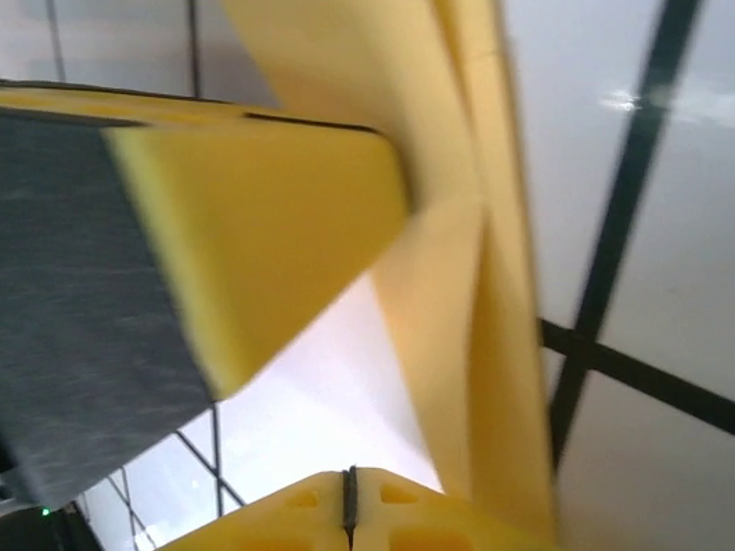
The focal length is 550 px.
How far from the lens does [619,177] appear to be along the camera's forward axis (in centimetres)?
6.5

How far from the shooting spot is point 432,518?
0.071m

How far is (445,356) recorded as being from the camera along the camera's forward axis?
90 millimetres

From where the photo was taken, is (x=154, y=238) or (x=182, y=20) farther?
(x=182, y=20)

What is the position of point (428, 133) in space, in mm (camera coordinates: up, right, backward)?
(21, 9, -82)

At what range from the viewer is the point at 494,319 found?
0.081 metres

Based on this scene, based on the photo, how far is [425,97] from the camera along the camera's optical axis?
8.1cm

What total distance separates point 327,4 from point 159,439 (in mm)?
72

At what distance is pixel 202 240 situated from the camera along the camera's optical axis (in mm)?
62

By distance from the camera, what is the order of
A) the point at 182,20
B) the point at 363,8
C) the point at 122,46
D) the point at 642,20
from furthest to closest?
the point at 122,46 → the point at 182,20 → the point at 363,8 → the point at 642,20

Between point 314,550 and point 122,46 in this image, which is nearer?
point 314,550

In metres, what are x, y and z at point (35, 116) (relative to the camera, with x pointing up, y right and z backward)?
(0.017, -0.036, -0.058)

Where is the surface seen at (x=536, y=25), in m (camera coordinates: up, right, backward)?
(0.030, 0.020, -0.068)

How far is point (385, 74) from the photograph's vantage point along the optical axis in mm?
85

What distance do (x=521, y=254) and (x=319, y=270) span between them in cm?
2.7

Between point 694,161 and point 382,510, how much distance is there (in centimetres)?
5.6

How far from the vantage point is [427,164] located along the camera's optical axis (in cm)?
8.3

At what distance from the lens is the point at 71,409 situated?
2.65 inches

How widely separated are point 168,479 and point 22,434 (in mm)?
167

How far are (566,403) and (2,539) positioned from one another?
0.463m

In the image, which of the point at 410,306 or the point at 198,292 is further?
the point at 410,306

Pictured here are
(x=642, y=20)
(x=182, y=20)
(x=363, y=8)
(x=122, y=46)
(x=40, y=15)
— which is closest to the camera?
(x=642, y=20)

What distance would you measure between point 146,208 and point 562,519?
0.238 ft
